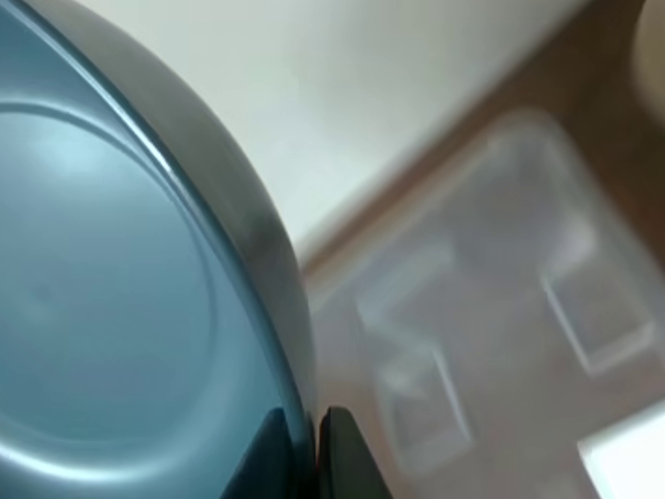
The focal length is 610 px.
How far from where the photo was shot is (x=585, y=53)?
46.4 centimetres

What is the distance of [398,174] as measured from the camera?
0.58m

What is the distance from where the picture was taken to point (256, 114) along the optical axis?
48.1cm

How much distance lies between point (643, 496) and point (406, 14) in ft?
1.12

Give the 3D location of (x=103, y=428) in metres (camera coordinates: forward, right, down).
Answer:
(0.145, -0.056, 0.044)

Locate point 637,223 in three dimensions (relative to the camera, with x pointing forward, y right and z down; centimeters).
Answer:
(39.9, 19.6, -1.7)

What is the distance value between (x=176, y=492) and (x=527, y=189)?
0.882 feet

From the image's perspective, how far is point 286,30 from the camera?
428 millimetres

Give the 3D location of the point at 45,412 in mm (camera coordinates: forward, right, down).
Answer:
(147, -71, 40)

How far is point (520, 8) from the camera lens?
465mm

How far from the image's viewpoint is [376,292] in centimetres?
39.4

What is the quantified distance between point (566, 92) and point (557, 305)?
16.7 cm

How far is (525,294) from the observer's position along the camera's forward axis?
0.44 m

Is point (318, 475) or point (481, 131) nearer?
point (318, 475)

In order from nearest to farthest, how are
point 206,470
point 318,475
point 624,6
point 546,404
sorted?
1. point 318,475
2. point 206,470
3. point 546,404
4. point 624,6

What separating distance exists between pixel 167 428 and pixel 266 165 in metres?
0.41

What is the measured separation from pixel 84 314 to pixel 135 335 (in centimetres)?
1.3

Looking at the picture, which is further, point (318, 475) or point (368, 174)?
point (368, 174)

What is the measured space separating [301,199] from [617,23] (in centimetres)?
29.4

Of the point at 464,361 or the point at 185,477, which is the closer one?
the point at 185,477

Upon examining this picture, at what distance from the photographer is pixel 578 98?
0.46m

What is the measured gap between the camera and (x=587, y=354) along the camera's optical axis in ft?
1.28

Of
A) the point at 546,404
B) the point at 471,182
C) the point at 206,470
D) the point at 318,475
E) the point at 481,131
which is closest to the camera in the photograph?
the point at 318,475
